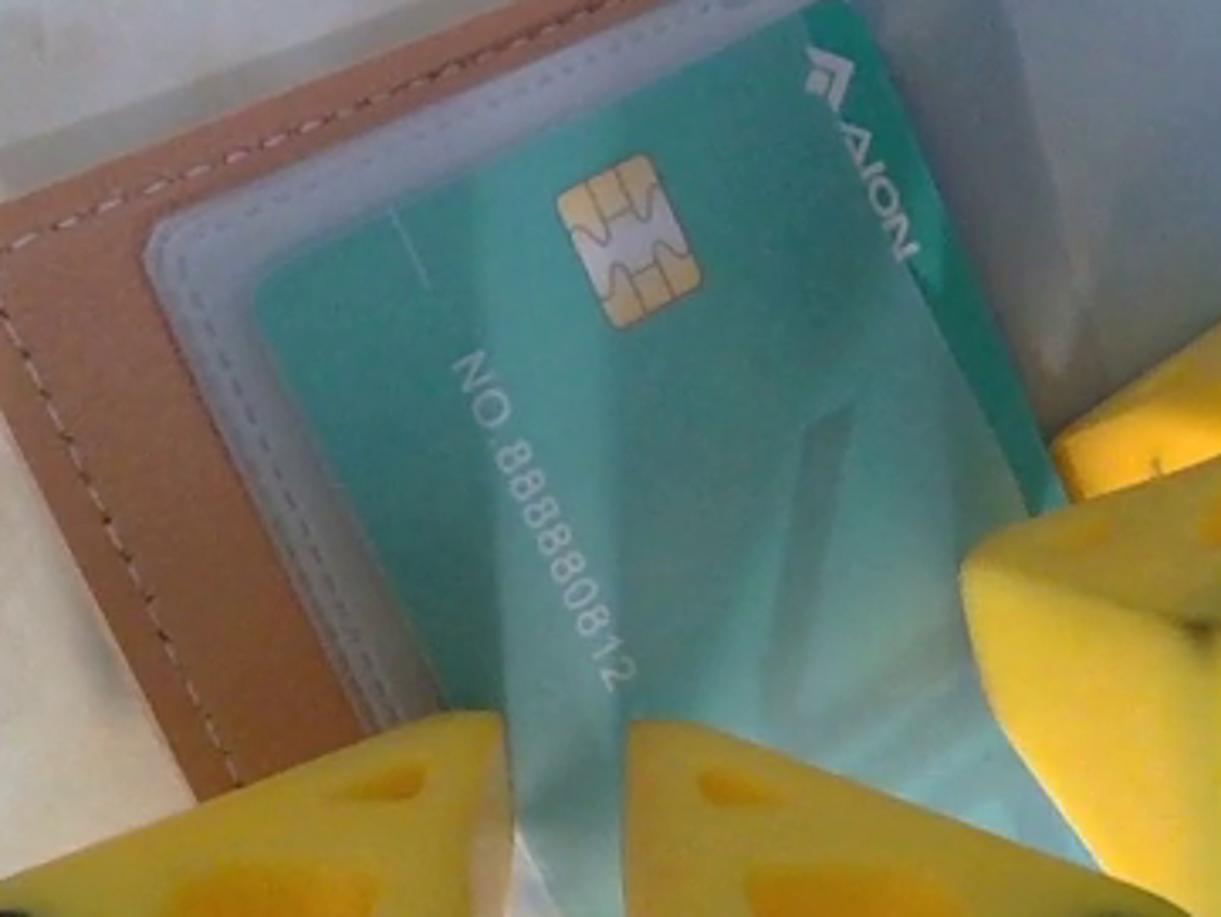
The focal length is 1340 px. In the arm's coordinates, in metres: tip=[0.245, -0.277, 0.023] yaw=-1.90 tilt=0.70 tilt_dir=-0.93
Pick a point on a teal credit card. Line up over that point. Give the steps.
Teal credit card: at (644, 390)
Spot straight below the gripper: (556, 780)
Gap right in the picture ≈ 0.006 m
Gap up in the picture ≈ 0.028 m
Picture right, in the arm's axes = (cos(yaw), sin(yaw)) = (cos(-1.90), sin(-1.90)) = (-0.323, -0.946)
Picture up, in the arm's axes = (-sin(yaw), cos(yaw)) = (0.946, -0.323)
Move = gap right × picture right + gap up × picture up = 0.006 × (-0.323, -0.946) + 0.028 × (0.946, -0.323) = (0.025, -0.015) m
Target = tip + move = (0.245, -0.277) + (0.025, -0.015) = (0.270, -0.292) m
Distance to move = √(0.025² + (-0.015)²) = 0.029 m
Lined up before the move (within 0.02 m)? 0.029 ≥ 0.02, so no
